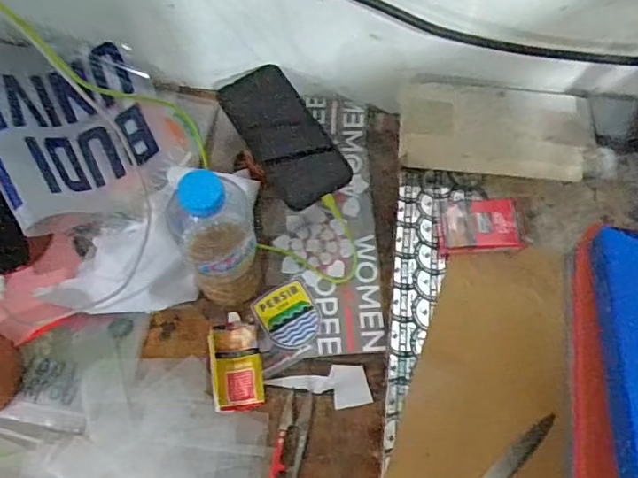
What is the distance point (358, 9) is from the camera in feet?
1.812

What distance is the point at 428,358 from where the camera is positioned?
1.742ft

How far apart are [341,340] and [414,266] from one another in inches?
4.29

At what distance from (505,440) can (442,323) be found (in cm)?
11.8

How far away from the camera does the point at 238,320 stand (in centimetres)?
58.6

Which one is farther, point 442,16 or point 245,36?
point 245,36

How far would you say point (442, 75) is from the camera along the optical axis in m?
0.635

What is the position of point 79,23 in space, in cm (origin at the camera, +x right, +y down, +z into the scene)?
(-27.0, -24.3, 63.0)

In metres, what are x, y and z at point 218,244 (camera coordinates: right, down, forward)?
(-0.079, 0.005, 0.439)

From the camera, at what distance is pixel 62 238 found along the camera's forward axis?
62.8 centimetres

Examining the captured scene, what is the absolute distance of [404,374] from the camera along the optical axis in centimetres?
52.5

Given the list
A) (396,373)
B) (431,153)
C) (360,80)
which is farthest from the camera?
(360,80)

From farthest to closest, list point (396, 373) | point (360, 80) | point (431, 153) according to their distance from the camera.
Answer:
point (360, 80) → point (431, 153) → point (396, 373)

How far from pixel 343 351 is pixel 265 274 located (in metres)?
0.120

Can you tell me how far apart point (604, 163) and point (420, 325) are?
27.9 cm

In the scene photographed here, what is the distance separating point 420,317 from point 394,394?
0.258ft

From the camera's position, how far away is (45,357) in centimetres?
58.0

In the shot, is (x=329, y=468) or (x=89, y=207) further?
(x=89, y=207)

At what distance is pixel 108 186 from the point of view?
2.106ft

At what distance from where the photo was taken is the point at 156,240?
551 millimetres

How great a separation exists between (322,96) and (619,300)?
0.423m

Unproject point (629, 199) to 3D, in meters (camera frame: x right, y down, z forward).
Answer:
(0.331, -0.042, 0.596)

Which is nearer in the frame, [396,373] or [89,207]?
[396,373]
